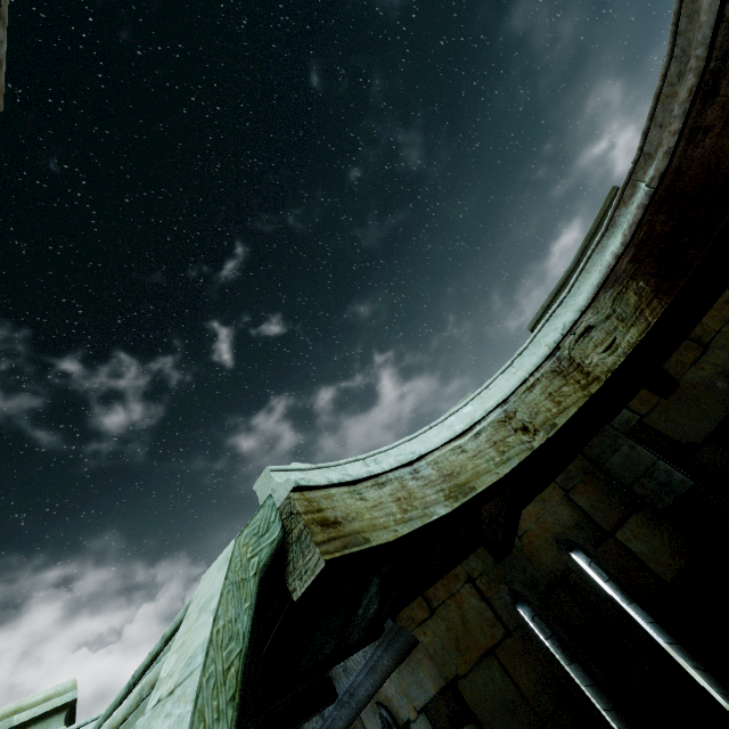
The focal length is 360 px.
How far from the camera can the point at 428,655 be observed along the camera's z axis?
3.98 m

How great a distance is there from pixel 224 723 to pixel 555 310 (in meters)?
3.04

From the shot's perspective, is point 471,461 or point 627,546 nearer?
point 471,461

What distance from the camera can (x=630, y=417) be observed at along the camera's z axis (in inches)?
183

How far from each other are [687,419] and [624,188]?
3.32m

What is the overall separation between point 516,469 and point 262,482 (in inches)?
66.2

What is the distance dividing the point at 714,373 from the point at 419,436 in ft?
12.7

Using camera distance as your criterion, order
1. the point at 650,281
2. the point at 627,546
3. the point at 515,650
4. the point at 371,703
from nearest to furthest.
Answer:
1. the point at 650,281
2. the point at 515,650
3. the point at 627,546
4. the point at 371,703

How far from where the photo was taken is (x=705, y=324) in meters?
4.29

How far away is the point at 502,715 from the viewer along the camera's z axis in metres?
3.59

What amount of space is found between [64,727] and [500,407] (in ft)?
12.7

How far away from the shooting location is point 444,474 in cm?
248

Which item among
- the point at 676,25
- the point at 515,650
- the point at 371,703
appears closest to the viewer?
the point at 676,25

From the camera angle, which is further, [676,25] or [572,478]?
[572,478]

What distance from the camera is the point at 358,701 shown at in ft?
15.7

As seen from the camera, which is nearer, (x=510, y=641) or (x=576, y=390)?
(x=576, y=390)

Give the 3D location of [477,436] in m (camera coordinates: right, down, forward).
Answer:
(0.84, 0.53, 2.70)

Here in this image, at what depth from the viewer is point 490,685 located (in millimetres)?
3764

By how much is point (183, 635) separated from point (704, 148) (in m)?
3.46

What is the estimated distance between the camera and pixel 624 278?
252 centimetres

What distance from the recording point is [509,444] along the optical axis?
8.52 feet

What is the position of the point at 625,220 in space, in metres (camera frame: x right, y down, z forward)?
(1.80, -0.99, 2.50)

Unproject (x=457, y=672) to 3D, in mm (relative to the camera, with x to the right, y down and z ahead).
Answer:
(982, 3259, 3855)
